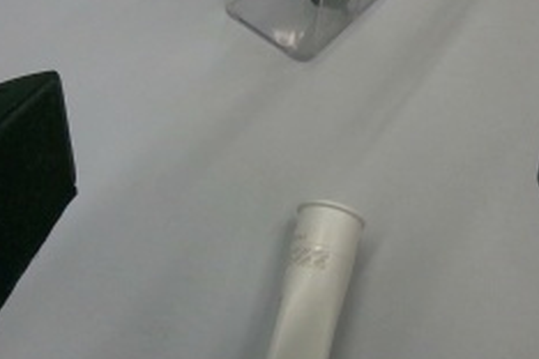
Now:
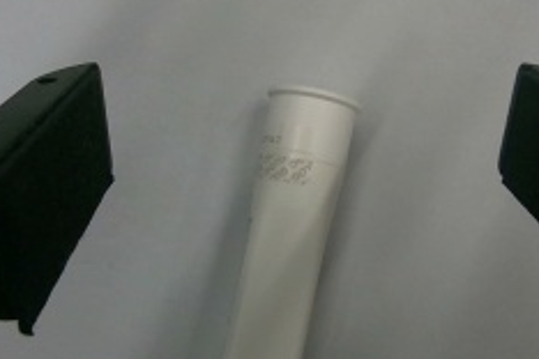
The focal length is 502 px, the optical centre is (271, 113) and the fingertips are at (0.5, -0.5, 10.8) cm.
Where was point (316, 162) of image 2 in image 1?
[333, 254]
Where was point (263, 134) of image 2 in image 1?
[293, 236]
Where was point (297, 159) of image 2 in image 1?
[319, 250]
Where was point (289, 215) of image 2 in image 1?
[311, 291]
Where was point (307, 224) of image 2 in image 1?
[325, 298]
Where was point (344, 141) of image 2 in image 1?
[354, 245]
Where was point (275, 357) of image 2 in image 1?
out of view
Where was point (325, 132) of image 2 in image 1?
[341, 233]
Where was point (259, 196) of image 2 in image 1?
[288, 279]
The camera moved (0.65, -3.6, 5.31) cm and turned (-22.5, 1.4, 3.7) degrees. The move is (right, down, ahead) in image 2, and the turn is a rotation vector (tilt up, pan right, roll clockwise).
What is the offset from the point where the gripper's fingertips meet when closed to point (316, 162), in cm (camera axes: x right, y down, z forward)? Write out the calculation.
Match in image 1: (333, 254)
Lens distortion: small
Corrected for the turn = (333, 254) rotated by (22.5, -1.4, -3.7) degrees = (321, 49)
Disparity in y = 49 − 162 = -113 px
Pixels from centre = 49 − 113 = -64 px
Depth = (focal length × move down − pixels from centre × move ahead) / disparity = (502 × (-3.6) − (-64) × 5.31) / (-113) = (-1807.2 − (-339.84)) / (-113) = -1467.36 / (-113) = 13.0 cm
Right of the camera = (x − centre x) × depth / focal length = (316 − 271) × 13.0 / 502 = 1.2 cm
Down from the camera = (y − centre y) × depth / focal length = (162 − 113) × 13.0 / 502 = 1.3 cm
From the fingertips = (right, down, depth) − fingertips = (1.2, 1.3, 13.0) − (0.5, -0.5, 10.8) = (0.7, 1.8, 2.2) cm
Would closing now pinch that exact spot? no
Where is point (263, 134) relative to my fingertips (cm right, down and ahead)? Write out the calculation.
Match in image 1: (293, 236)
Lens distortion: small
Corrected for the turn = (293, 236) rotated by (22.5, -1.4, -3.7) degrees = (282, 35)
Disparity in y = 35 − 134 = -99 px
Pixels from centre = 35 − 113 = -78 px
Depth = (focal length × move down − pixels from centre × move ahead) / disparity = (502 × (-3.6) − (-78) × 5.31) / (-99) = (-1807.2 − (-414.18)) / (-99) = -1393.02 / (-99) = 14.1 cm
Right of the camera = (x − centre x) × depth / focal length = (263 − 271) × 14.1 / 502 = -0.2 cm
Down from the camera = (y − centre y) × depth / focal length = (134 − 113) × 14.1 / 502 = 0.6 cm
From the fingertips = (right, down, depth) − fingertips = (-0.2, 0.6, 14.1) − (0.5, -0.5, 10.8) = (-0.7, 1.1, 3.3) cm
Would closing now pinch that exact spot? no
